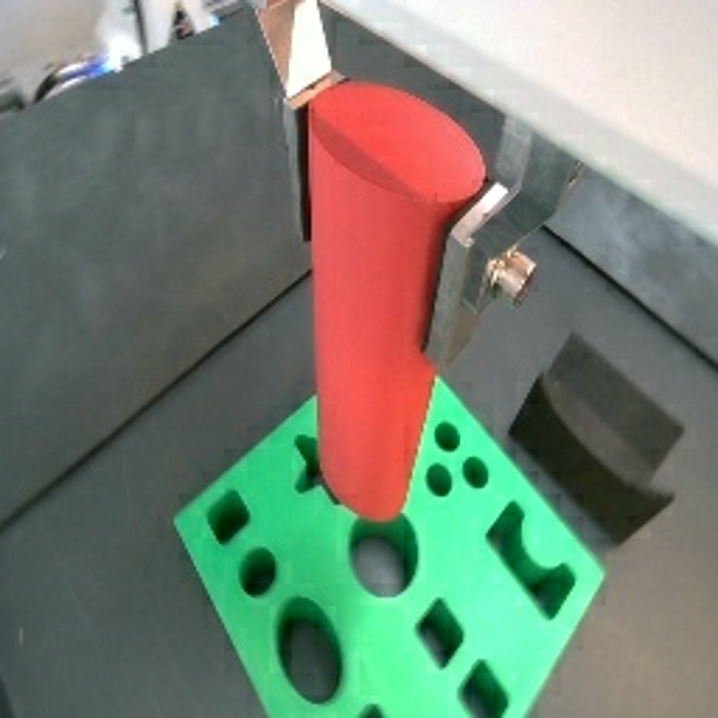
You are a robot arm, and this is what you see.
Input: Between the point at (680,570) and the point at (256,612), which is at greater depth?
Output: the point at (680,570)
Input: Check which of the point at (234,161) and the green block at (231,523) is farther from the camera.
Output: the point at (234,161)
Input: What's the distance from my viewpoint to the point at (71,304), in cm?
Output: about 37.4 cm
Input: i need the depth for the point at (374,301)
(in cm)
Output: about 13.9 cm
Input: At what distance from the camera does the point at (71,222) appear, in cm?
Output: about 37.4 cm
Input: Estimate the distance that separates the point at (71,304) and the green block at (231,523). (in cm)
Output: about 19.8 cm
